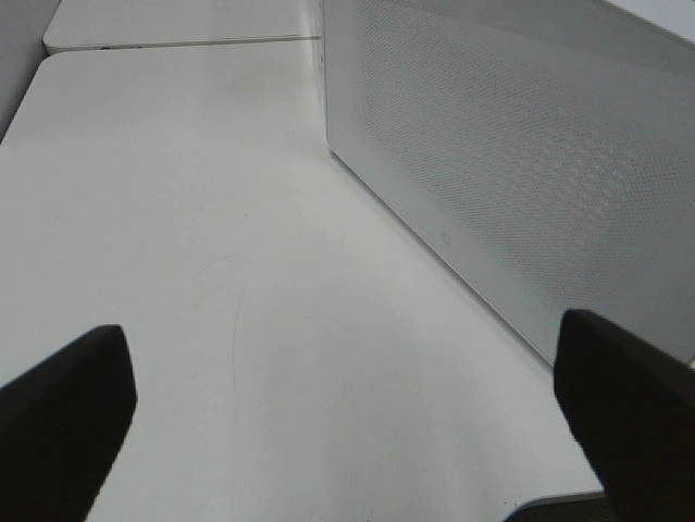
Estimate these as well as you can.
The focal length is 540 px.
Find the distance between the surface at (26, 195) and the camera. (Unit: m)
Answer: The camera is separated from the surface at (26, 195) by 0.511 m.
Find out if the surface at (342, 110) is farther than 0.61 m from the camera
Answer: no
Is the surface at (262, 198) further back in the scene than the surface at (180, 355)?
Answer: yes
Is the surface at (439, 359) in excess of 0.57 m from the lens?
Answer: no
From where this photo was taken, how far away is the surface at (331, 213), in m?
Answer: The picture puts the surface at (331, 213) at a depth of 0.496 m.
